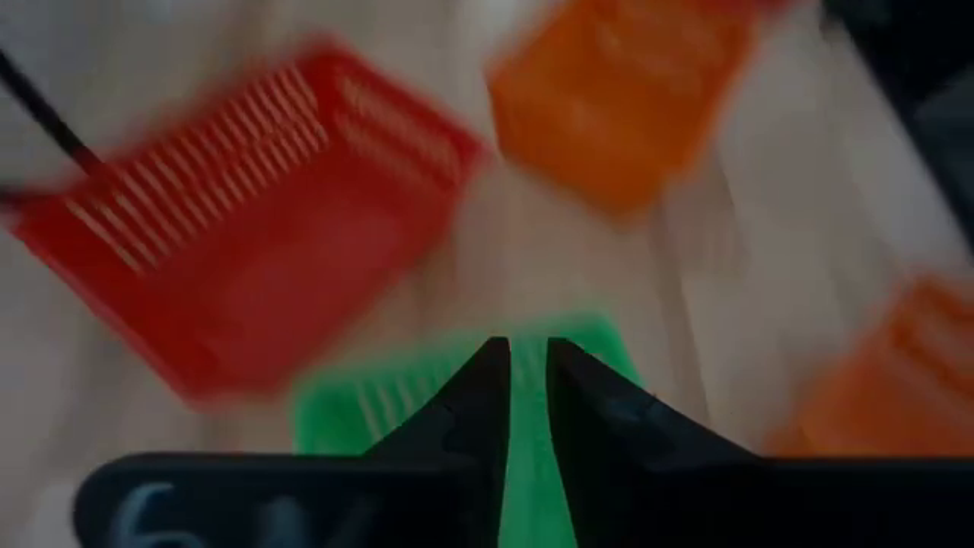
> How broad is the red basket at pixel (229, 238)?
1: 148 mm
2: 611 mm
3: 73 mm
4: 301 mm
1
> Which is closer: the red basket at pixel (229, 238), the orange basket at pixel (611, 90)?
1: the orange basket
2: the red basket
2
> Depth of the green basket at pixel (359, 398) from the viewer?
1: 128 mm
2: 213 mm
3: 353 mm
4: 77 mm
2
